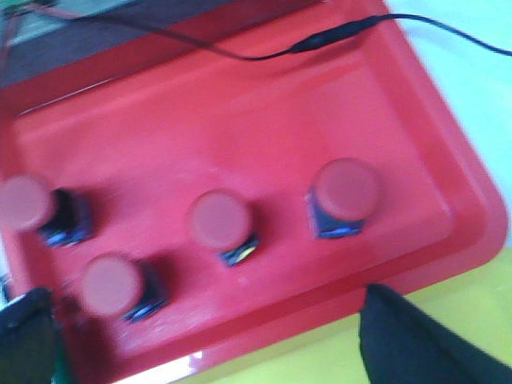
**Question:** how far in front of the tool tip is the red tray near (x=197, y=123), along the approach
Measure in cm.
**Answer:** 27.0 centimetres

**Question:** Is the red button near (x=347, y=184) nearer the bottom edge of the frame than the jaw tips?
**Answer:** No

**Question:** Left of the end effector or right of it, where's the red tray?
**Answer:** Left

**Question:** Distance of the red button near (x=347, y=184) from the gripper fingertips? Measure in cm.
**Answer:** 17.6 centimetres

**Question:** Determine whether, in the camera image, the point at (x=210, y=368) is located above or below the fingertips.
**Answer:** Below

